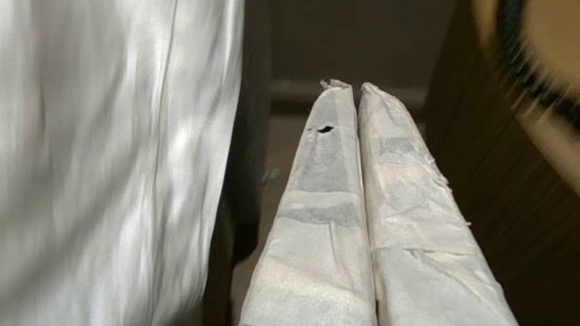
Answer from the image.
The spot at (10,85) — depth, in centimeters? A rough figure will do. The depth is 21 centimeters.
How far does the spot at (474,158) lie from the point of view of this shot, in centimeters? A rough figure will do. The depth is 35 centimeters.
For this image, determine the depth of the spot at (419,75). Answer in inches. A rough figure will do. 36 inches from the camera.
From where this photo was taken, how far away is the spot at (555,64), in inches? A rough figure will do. 12 inches, roughly.
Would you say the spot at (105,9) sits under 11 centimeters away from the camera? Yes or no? no
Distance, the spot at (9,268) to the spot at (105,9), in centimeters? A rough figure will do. The distance is about 13 centimeters.
